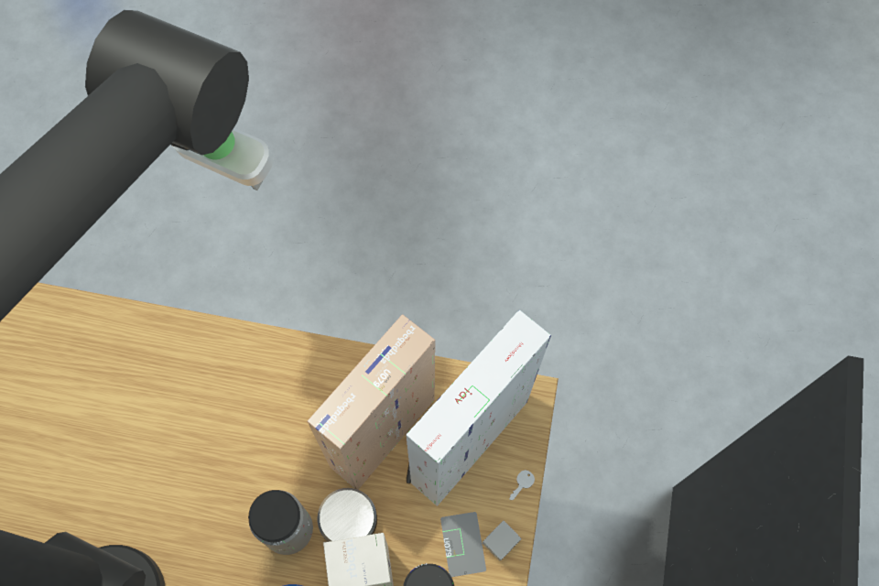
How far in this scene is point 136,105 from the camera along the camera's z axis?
0.861 metres

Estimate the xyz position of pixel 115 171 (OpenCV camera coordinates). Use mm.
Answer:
(-283, -106, 832)

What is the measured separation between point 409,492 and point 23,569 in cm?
59.2

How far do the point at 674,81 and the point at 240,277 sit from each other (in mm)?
1211

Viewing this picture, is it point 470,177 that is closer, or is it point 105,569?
point 105,569

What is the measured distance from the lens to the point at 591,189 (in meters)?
2.338

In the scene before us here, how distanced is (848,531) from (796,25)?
5.846 feet

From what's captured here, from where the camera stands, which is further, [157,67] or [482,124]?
[482,124]

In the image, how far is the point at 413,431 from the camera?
1.121m

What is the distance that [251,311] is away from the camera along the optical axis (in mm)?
2213

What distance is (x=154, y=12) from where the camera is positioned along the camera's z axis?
2522 millimetres

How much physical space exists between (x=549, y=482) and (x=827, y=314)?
2.540ft

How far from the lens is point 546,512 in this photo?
204.8 cm

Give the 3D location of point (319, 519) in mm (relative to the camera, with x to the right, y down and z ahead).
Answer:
(-173, 325, 1361)

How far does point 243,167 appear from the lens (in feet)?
3.506

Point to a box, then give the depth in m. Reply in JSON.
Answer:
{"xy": [475, 407], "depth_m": 1.132}

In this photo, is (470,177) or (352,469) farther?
(470,177)

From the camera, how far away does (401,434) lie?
1.416 meters
